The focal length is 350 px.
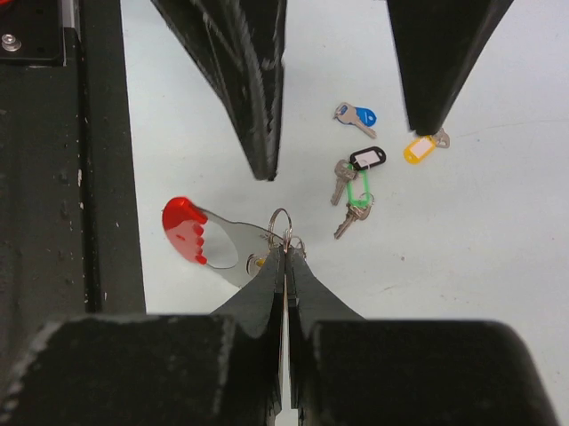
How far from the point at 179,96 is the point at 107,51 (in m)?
0.081

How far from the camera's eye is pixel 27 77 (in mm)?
295

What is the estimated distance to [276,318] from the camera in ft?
0.249

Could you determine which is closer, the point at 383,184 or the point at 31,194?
the point at 31,194

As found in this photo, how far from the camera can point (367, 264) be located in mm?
337

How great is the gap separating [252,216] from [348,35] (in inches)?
10.01

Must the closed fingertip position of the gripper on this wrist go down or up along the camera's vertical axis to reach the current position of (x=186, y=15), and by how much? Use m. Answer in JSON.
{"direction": "up", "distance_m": 0.076}

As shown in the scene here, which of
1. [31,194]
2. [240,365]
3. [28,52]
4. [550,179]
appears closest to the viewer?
[240,365]

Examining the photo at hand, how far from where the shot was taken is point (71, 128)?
295 mm

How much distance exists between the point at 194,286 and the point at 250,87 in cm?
23.1

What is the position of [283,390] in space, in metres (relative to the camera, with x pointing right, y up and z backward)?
(-0.002, -0.051, -0.100)

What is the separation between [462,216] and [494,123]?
145 mm

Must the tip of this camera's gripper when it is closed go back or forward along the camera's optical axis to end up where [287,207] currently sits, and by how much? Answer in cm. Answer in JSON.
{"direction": "forward", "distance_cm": 18.2}

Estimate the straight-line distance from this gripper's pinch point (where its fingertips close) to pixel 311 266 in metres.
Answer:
0.176

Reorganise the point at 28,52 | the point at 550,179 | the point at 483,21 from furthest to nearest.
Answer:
the point at 550,179
the point at 28,52
the point at 483,21

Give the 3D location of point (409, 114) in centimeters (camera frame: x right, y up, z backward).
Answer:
(5.0, 4.2, -14.4)

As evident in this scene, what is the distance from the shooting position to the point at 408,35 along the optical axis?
0.436 ft

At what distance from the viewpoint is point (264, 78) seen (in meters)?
0.091

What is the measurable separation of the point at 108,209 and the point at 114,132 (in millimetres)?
73

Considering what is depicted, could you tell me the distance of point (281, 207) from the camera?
0.330 meters

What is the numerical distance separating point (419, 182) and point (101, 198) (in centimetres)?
31.5

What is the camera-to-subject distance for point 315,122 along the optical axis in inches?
14.36

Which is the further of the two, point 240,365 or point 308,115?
point 308,115

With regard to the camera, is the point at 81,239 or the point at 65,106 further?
the point at 65,106

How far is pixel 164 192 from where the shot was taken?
0.306 metres

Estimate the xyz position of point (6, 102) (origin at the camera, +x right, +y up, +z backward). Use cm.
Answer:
(-23.5, 9.4, -28.6)

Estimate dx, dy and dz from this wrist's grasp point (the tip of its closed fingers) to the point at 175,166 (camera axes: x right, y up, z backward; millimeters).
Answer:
(-101, 61, -165)
